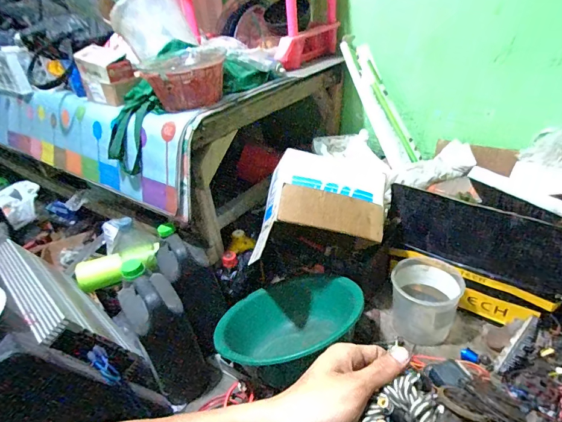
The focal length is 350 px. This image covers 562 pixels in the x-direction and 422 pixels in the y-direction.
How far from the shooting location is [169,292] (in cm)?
78.7

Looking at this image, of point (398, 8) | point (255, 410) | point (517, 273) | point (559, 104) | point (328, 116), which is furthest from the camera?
point (328, 116)

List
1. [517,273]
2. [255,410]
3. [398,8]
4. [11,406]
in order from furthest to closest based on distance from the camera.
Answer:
[398,8], [517,273], [11,406], [255,410]

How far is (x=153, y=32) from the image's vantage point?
1.03 metres

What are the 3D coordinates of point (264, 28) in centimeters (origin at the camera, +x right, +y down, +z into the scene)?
(-5.1, -56.6, 109.4)

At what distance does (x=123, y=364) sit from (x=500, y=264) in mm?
913

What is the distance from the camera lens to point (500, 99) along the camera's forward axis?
40.69 inches

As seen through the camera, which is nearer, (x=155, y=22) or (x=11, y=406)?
(x=11, y=406)

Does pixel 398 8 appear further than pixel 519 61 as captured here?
Yes

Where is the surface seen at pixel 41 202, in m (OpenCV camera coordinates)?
(-1.044, -0.038, 1.540)

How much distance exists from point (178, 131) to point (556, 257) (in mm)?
892

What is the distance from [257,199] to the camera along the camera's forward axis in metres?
1.16

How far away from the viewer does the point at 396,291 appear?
94.9 cm

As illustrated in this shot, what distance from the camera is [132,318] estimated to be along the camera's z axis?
2.500 feet

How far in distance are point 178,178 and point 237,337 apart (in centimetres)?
44.0

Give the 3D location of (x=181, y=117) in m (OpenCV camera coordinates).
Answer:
(-0.224, -0.209, 0.794)

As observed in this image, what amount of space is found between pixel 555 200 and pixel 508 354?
37.3cm

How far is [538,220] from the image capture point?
79.4 centimetres

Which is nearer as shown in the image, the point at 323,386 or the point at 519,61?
the point at 323,386

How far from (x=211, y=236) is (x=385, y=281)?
0.51 meters

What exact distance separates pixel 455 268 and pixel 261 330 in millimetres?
544

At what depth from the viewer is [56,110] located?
108.9 centimetres

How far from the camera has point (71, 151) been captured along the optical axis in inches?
43.68
